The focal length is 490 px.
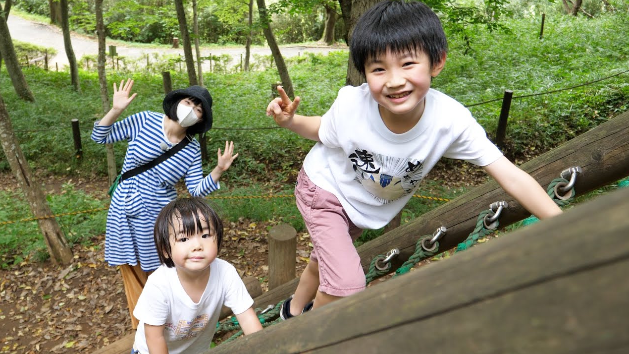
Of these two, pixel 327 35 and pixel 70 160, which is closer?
pixel 70 160

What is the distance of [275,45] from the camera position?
949 cm

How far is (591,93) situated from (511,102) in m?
1.22

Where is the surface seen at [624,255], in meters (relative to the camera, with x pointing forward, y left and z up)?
(0.30, -0.19, -0.05)

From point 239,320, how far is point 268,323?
1.07 meters

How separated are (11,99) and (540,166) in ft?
40.9

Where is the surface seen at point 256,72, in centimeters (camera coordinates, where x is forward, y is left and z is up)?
(1589, 189, 339)

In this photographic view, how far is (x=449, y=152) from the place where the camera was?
2.00 metres

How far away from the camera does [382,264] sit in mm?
2601

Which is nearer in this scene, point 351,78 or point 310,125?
point 310,125

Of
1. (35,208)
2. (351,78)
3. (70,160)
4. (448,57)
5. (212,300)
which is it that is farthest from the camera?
(448,57)

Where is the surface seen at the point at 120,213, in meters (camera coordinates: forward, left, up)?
(3.17, 1.26, -0.24)

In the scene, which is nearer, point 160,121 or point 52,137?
point 160,121

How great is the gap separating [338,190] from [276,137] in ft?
21.0

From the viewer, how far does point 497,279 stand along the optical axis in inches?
14.9

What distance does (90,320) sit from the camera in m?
4.70

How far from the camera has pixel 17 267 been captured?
542cm

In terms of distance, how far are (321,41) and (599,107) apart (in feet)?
57.7

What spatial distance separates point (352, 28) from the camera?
3.87 metres

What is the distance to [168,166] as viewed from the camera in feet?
10.2

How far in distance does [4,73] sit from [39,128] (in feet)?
22.7

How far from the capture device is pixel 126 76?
52.8 feet

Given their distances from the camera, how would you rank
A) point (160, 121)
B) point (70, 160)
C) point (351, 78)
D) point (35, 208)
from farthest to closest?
1. point (70, 160)
2. point (35, 208)
3. point (351, 78)
4. point (160, 121)
